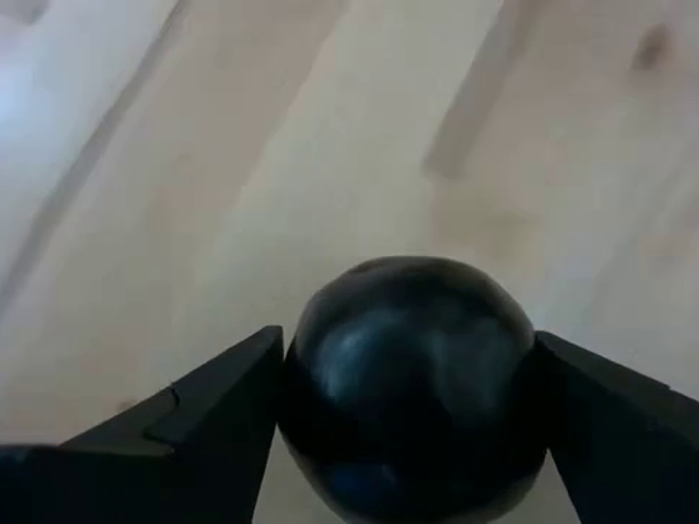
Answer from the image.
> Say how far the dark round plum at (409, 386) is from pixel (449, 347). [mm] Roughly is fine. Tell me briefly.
About 10 mm.
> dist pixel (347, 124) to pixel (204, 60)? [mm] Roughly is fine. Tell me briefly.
approx 49 mm
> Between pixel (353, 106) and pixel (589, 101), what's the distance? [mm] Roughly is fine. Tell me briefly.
Close to 70 mm.
